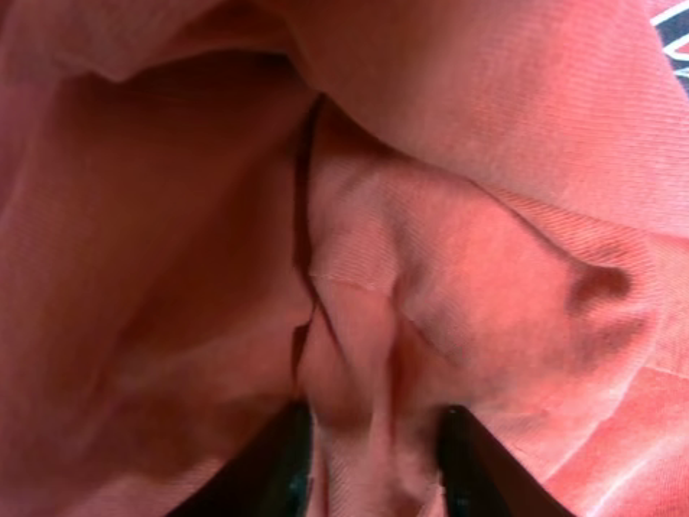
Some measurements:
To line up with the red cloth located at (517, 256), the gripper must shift right.
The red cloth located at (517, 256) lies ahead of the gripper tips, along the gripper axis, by 0.6 cm.
